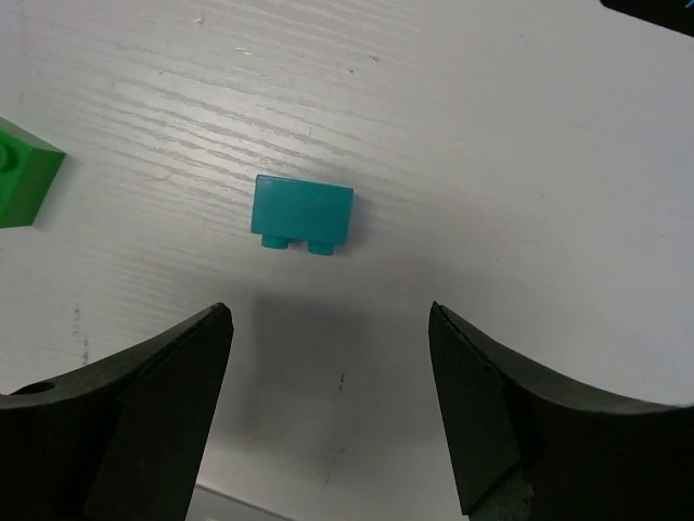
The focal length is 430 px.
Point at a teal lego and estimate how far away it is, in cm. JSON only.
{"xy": [293, 208], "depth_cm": 14.1}
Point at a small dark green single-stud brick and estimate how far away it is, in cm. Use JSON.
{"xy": [29, 163], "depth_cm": 14.3}
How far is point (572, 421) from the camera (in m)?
0.056
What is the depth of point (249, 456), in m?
0.184
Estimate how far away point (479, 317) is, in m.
0.182
